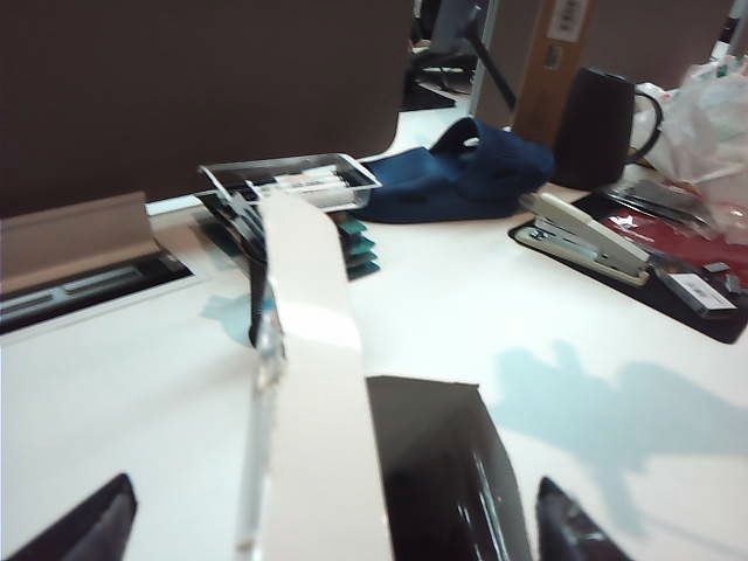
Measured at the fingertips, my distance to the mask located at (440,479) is 4.6 in.
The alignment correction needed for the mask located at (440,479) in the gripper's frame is 1.2 in to the right and 3.3 in down.
